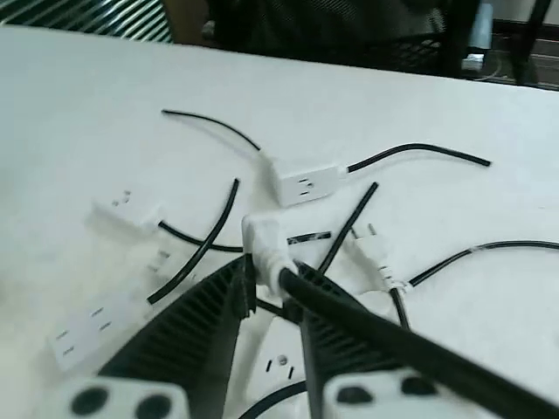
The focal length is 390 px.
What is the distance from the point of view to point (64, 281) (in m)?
0.26

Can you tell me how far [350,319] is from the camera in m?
0.09

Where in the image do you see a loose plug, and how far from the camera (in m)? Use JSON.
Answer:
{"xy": [371, 253], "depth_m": 0.254}

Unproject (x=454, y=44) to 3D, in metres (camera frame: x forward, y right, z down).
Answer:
(0.609, 0.258, -0.255)

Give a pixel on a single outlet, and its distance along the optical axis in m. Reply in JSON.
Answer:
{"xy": [306, 183], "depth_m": 0.283}

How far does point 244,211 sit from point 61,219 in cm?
13.6

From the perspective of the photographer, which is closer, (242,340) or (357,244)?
(242,340)

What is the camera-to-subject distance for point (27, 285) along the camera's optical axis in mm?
259

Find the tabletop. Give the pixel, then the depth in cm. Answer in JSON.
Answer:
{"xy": [106, 105], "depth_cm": 38.9}

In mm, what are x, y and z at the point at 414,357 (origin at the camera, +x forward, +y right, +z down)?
(79, 25, 29)

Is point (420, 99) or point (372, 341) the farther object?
point (420, 99)

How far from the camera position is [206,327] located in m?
0.10

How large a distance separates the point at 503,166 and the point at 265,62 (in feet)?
0.85

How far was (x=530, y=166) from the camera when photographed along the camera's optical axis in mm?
316

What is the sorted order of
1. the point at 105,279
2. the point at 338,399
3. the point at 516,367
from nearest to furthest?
the point at 338,399
the point at 516,367
the point at 105,279

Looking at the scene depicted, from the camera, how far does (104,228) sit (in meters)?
0.29

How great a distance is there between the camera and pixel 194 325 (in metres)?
0.10

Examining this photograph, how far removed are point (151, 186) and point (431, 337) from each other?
22.9 cm

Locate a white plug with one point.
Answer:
[260, 234]

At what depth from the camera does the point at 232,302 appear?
4.47 inches

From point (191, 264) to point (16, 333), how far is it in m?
0.11
